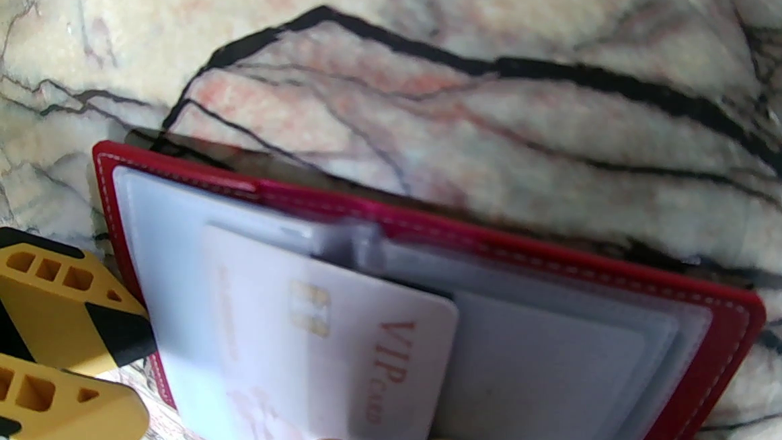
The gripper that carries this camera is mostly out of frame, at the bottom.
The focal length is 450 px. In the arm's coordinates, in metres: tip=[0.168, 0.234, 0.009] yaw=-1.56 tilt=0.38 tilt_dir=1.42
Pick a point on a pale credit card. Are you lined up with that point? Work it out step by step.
Pale credit card: pixel (324, 350)
Going straight down, the gripper lands at: (399, 422)
Offset right in the image: about -0.015 m
Offset up in the image: about 0.018 m
Image right, in the arm's axes = (cos(yaw), sin(yaw)) = (cos(-1.56), sin(-1.56)) = (0.011, -1.000)
Image up, in the arm's axes = (-sin(yaw), cos(yaw)) = (1.000, 0.011)
Move = offset right * image right + offset up * image up = -0.015 * (0.011, -1.000) + 0.018 * (1.000, 0.011) = (0.018, 0.015) m
New position = tip + move = (0.168, 0.234) + (0.018, 0.015) = (0.186, 0.249) m
Distance to move = sqrt(0.018^2 + 0.015^2) = 0.023 m
Lined up (within 0.02 m)? 0.023 >= 0.02, so no
